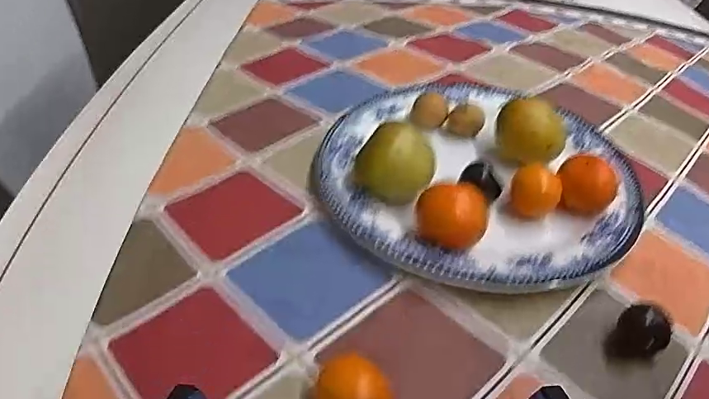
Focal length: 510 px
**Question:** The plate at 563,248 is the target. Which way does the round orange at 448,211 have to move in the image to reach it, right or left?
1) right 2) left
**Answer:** 1)

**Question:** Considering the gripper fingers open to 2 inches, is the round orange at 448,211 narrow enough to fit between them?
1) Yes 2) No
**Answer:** 1)

